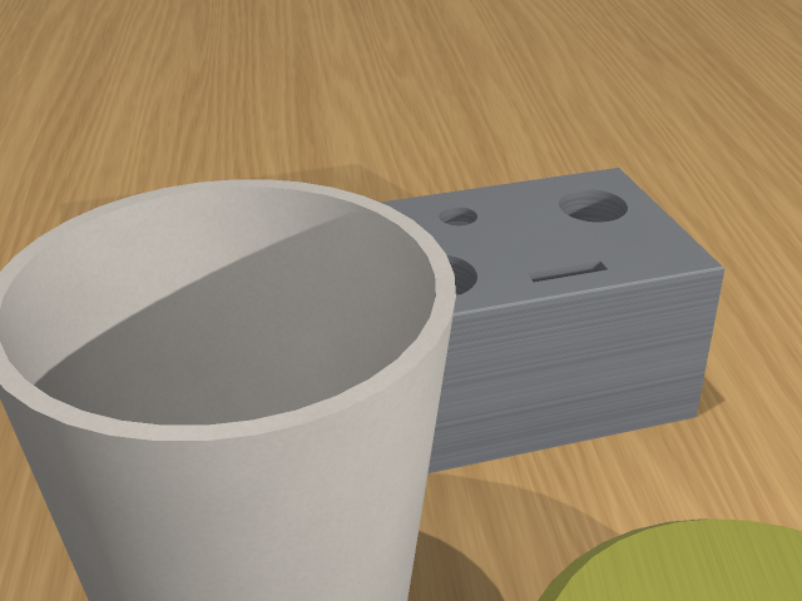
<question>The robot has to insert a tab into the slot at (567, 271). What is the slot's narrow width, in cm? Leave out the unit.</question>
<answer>0.4</answer>
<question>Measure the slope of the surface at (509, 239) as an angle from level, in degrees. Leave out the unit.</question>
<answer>0</answer>
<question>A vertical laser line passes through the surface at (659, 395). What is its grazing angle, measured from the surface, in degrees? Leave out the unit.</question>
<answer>0</answer>
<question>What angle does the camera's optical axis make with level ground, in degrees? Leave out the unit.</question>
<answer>34</answer>
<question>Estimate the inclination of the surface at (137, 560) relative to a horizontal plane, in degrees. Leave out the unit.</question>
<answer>84</answer>
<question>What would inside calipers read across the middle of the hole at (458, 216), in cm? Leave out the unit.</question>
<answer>1.0</answer>
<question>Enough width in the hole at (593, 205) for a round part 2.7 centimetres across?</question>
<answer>no</answer>
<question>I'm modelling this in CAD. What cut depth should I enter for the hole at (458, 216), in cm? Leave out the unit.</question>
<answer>0.4</answer>
